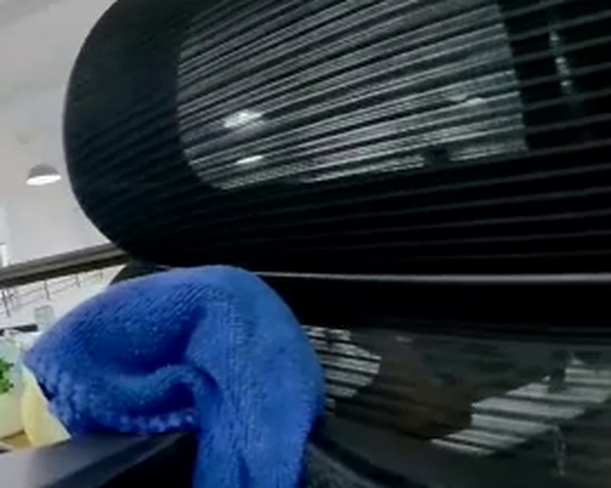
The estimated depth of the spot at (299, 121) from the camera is 3.8 inches.
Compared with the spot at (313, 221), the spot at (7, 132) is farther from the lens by 156.8 inches.
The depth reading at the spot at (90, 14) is 112.4 inches.
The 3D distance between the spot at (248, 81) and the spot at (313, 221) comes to 1.9 inches.
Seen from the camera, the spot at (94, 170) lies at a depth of 4.5 inches.
